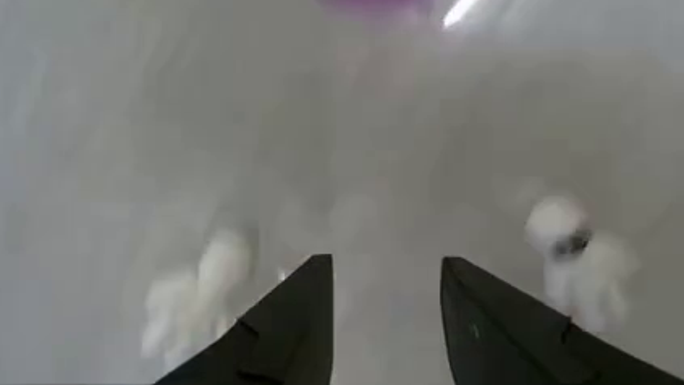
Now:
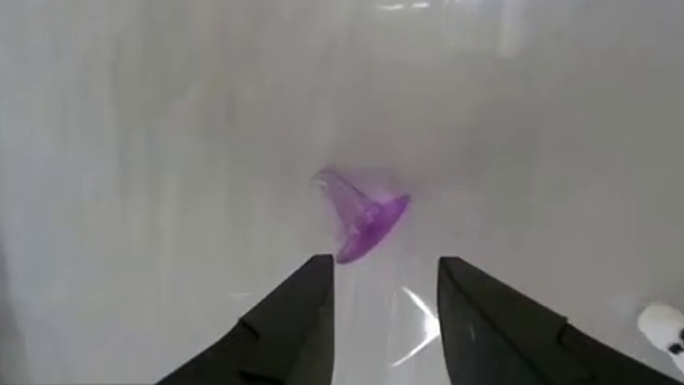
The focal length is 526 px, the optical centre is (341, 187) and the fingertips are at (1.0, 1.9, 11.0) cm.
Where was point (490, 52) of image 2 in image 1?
out of view
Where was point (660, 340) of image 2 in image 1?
[545, 230]
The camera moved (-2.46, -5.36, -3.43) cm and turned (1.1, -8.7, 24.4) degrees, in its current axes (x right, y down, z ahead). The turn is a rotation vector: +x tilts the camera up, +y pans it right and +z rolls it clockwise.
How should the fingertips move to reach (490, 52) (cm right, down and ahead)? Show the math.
In image 1: out of view, so can't triangulate
Estimated depth ≈ 12.5 cm
Right of the camera = (x - centre x) × depth / focal length = (490 - 341) × 12.5 / 526 = 3.5 cm
Down from the camera = (y - centre y) × depth / focal length = (52 - 187) × 12.5 / 526 = -3.2 cm
From the fingertips = (right, down, depth) - fingertips = (3.5, -3.2, 12.5) - (1.0, 1.9, 11.0) = (2.5, -5.1, 1.5) cm
If I closed now, would that point be between the fingertips? no
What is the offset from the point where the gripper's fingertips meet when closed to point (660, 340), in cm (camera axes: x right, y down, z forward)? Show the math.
In image 1: (545, 230)
Lens distortion: small
Without the rotation = (545, 230) rotated by (-1.1, 8.7, -24.4) degrees = (643, 131)
Disparity in y = 131 - 340 = -209 px
Pixels from centre = 131 - 187 = -56 px
Depth = (focal length × move down - pixels from centre × move ahead) / disparity = (526 × (-5.36) - (-56) × (-3.43)) / (-209) = (-2819.36 - 192.08) / (-209) = -3011.44 / (-209) = 14.4 cm
Right of the camera = (x - centre x) × depth / focal length = (660 - 341) × 14.4 / 526 = 8.7 cm
Down from the camera = (y - centre y) × depth / focal length = (340 - 187) × 14.4 / 526 = 4.2 cm
From the fingertips = (right, down, depth) - fingertips = (8.7, 4.2, 14.4) - (1.0, 1.9, 11.0) = (7.7, 2.3, 3.4) cm
If I closed now, would that point be between the fingertips? no
